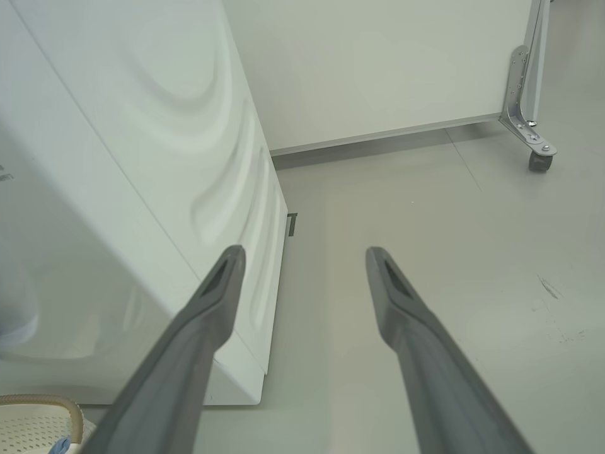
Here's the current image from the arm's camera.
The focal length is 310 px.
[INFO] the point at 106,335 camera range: 0.291 m.
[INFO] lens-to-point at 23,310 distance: 0.282 m.
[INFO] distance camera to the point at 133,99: 0.245 m.
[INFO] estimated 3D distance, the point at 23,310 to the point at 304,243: 0.480 m.
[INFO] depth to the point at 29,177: 0.168 m.
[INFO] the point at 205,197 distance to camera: 0.344 m.
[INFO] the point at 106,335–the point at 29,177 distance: 0.184 m.
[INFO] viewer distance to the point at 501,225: 0.597 m.
